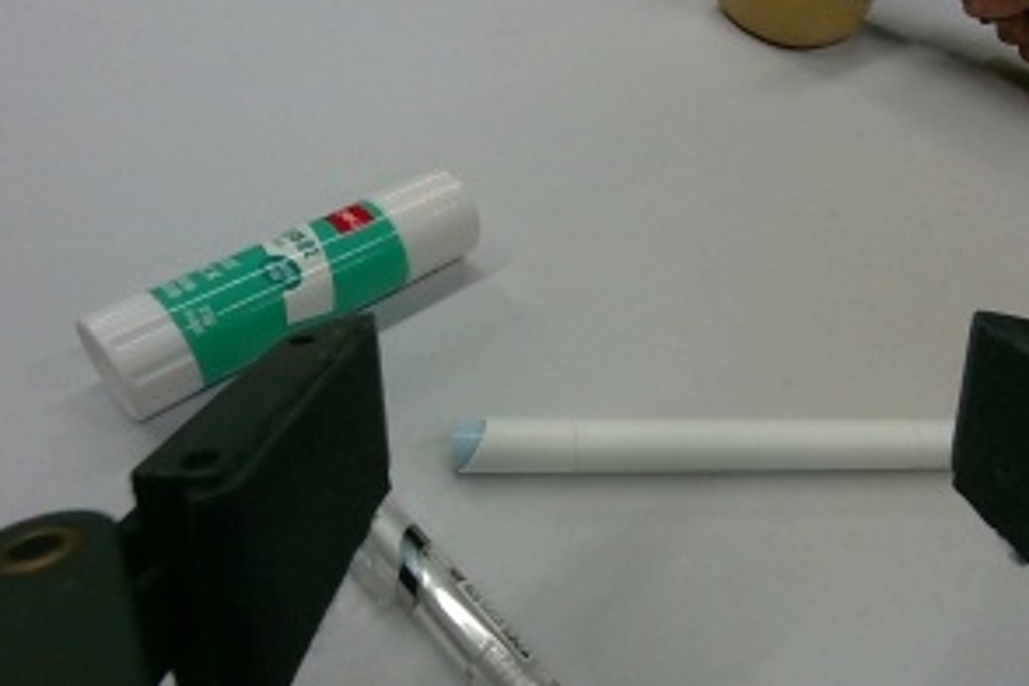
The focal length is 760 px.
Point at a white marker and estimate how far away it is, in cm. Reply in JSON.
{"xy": [705, 446], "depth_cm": 18.4}
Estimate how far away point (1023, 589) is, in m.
0.181
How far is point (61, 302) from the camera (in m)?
0.186
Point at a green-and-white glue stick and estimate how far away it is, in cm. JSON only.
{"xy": [278, 288], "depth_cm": 17.5}
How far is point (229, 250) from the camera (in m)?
0.211
